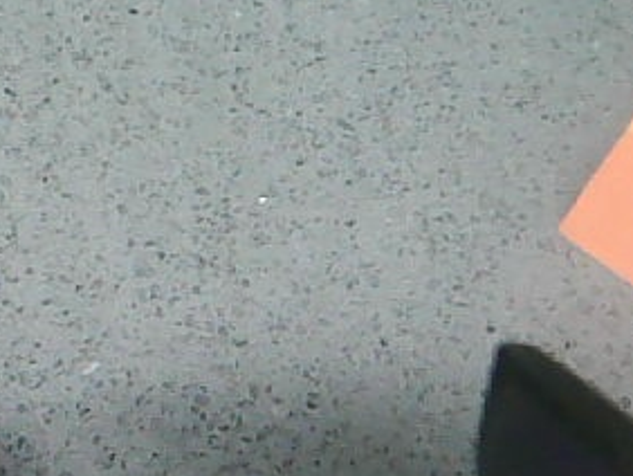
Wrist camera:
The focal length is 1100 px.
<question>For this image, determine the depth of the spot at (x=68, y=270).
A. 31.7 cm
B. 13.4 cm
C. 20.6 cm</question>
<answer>A.</answer>
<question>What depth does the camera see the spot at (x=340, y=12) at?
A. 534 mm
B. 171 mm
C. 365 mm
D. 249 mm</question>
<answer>C.</answer>
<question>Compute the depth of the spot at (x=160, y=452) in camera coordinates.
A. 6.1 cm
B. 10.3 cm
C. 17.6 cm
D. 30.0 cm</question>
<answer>D.</answer>
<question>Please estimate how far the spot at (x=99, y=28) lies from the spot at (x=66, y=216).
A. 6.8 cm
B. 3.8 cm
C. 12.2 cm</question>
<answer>A.</answer>
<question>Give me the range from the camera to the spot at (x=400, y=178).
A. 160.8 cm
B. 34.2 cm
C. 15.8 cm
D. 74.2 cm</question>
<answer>B.</answer>
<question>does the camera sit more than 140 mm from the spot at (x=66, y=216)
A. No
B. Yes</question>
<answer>B.</answer>
